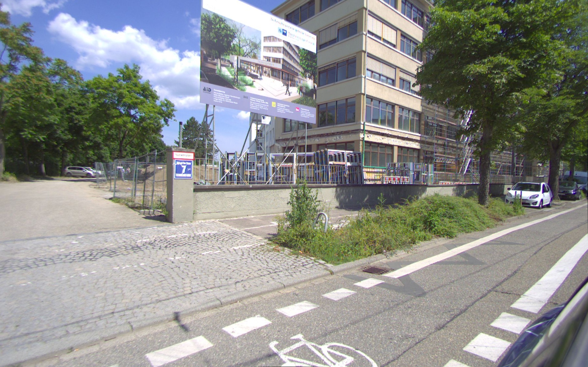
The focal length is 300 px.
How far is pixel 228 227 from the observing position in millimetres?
7986

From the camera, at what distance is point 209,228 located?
302 inches

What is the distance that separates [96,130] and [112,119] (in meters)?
2.27

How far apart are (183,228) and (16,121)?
2972cm

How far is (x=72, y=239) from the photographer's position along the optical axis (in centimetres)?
619

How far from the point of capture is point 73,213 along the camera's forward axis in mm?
9542

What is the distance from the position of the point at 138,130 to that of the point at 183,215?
27.3m

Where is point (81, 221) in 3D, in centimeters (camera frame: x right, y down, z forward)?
(-559, 108, 817)

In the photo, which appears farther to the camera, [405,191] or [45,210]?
[405,191]

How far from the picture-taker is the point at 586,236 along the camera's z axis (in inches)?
312

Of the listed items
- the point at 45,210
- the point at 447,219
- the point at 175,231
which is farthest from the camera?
the point at 45,210

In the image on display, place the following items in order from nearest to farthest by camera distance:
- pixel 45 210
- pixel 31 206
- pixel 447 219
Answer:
pixel 447 219 < pixel 45 210 < pixel 31 206

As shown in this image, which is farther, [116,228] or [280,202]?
[280,202]

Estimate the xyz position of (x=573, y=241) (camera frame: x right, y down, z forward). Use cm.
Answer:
(684, 142, 734)

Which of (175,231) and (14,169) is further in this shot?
(14,169)

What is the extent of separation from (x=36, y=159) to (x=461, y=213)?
2035 inches

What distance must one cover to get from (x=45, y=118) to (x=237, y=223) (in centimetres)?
3072

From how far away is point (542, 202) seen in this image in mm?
16316

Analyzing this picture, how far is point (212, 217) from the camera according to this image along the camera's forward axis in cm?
896

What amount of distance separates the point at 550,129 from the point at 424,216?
18.3 meters

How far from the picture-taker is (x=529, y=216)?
1301cm

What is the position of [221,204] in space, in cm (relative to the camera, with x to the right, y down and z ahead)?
(-206, 71, 915)

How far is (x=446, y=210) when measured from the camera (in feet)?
29.5
